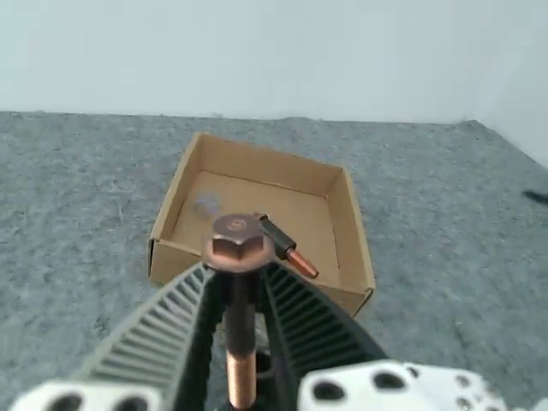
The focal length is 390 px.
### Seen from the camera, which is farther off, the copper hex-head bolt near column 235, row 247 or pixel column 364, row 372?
the copper hex-head bolt near column 235, row 247

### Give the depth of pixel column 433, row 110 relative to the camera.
approx. 0.622 m

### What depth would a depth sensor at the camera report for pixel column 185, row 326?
approx. 0.091 m

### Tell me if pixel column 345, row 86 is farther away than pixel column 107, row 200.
yes

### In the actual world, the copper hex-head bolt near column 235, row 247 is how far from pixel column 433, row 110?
approx. 0.605 m

